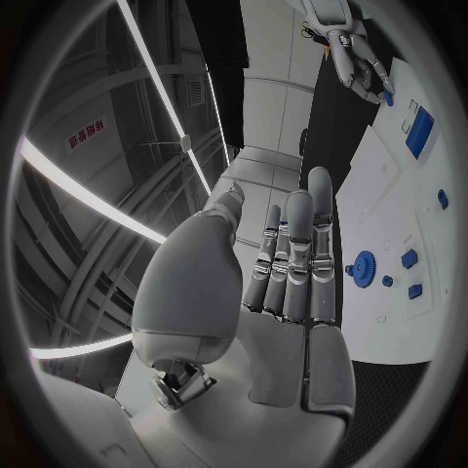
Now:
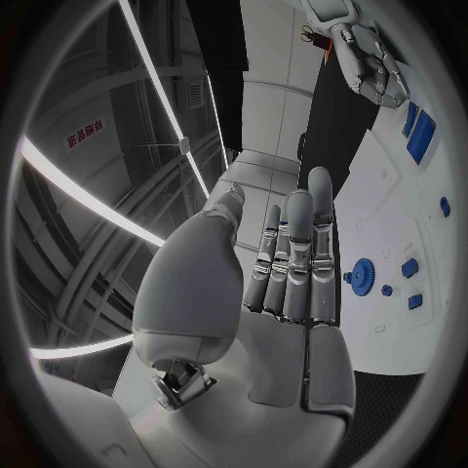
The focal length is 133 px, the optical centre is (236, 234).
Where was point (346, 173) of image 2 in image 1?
[348, 167]
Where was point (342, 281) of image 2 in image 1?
[344, 273]
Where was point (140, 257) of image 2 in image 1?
[143, 255]
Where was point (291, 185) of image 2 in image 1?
[292, 181]
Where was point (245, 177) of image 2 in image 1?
[246, 174]
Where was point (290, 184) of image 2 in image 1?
[292, 180]
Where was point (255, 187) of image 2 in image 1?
[257, 183]
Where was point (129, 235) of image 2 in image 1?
[131, 233]
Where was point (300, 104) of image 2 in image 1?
[301, 100]
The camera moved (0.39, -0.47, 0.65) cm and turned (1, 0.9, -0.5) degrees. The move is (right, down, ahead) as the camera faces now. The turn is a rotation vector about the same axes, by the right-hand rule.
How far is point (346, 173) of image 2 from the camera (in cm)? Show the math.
Match in image 1: (348, 167)
Lens distortion: too large to triangulate
Depth ≈ 30.7 cm
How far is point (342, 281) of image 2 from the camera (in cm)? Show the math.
Match in image 1: (344, 273)
Lens distortion: too large to triangulate
Depth ≈ 25.7 cm
